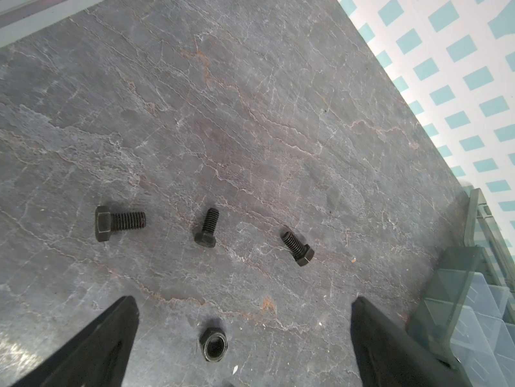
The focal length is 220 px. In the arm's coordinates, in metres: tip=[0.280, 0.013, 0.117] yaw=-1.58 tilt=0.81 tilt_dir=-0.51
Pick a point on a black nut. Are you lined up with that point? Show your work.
Black nut: at (214, 345)
Where the gripper would land if it went straight down: (182, 276)
Gap right in the picture ≈ 0.029 m
Gap up in the picture ≈ -0.056 m
Picture right, in the arm's axes = (cos(yaw), sin(yaw)) = (cos(-1.58), sin(-1.58)) = (-0.009, -1.000)
Picture up, in the arm's axes = (-sin(yaw), cos(yaw)) = (1.000, -0.009)
Move = gap right × picture right + gap up × picture up = 0.029 × (-0.009, -1.000) + (-0.056) × (1.000, -0.009) = (-0.056, -0.028) m
Goal = tip + move = (0.280, 0.013) + (-0.056, -0.028) = (0.224, -0.015) m
Length of the move = √((-0.056)² + (-0.028)²) = 0.063 m
Lined up (within 0.02 m)? 0.063 ≥ 0.02, so no
